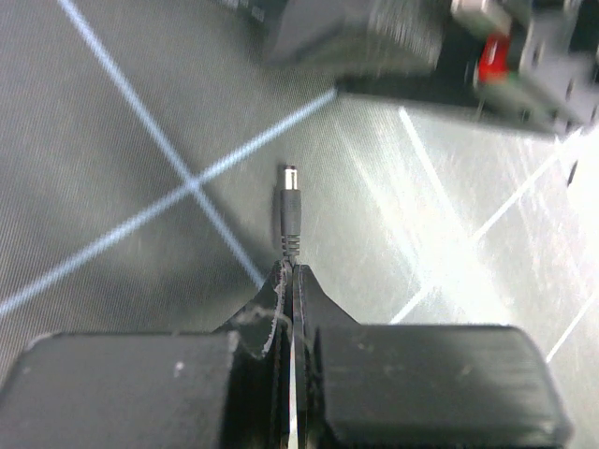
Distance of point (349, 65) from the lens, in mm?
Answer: 99 mm
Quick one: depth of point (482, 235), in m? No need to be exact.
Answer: 0.21 m
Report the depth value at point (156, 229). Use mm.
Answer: 131 mm
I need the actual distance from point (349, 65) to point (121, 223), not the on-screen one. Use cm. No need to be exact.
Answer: 9 cm
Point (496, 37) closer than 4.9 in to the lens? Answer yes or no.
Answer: Yes
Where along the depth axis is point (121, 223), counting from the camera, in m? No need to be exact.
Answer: 0.13 m
